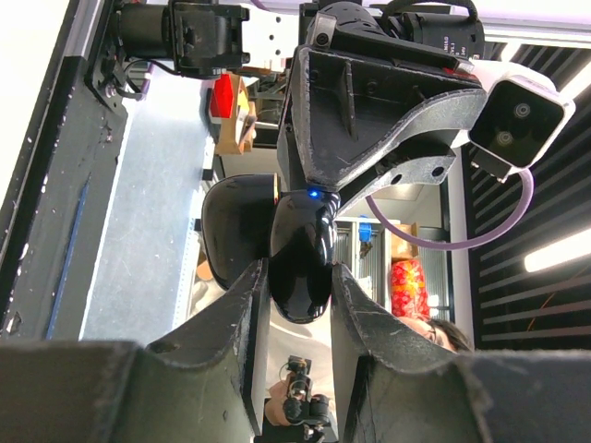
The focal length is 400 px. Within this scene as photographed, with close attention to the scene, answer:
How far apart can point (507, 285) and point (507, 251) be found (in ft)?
1.048

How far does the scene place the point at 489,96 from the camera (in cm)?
23.0

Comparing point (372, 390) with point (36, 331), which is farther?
point (36, 331)

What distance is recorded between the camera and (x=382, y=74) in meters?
0.195

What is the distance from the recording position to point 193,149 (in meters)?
0.853

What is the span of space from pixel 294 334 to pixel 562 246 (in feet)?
8.700

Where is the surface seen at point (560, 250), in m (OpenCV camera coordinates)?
(1.965, 0.216, 2.917)

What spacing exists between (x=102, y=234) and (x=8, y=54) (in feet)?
0.710

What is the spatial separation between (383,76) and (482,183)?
4.462 meters

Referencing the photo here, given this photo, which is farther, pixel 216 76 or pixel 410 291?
pixel 410 291

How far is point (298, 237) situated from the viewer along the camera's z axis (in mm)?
127

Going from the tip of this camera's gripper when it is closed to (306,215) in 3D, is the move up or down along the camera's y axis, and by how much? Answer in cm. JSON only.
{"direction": "up", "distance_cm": 2.1}

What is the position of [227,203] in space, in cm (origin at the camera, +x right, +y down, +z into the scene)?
(-2.4, -0.6, 14.2)

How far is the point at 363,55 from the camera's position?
0.652 ft

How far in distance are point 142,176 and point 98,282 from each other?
0.591ft

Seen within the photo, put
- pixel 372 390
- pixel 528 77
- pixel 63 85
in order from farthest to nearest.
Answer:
pixel 63 85, pixel 528 77, pixel 372 390

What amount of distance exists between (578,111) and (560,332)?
66.27 inches

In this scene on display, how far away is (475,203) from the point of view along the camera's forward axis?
4296 mm

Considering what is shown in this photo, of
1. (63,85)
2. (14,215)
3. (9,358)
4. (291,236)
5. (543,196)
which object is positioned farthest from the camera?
(543,196)

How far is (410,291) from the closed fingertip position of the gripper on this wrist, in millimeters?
3897

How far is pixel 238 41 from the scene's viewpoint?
461 mm

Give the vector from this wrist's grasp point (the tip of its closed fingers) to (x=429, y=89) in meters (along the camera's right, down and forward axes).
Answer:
(0.067, -0.087, 0.053)

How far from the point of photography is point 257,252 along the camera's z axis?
14.4cm

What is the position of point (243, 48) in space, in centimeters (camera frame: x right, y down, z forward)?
(-6.1, -20.3, 46.7)

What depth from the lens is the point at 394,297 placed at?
384.3 cm

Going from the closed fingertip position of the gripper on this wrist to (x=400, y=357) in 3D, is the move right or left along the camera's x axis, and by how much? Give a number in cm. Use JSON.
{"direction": "right", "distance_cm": 1.8}

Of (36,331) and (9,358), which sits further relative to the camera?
(36,331)
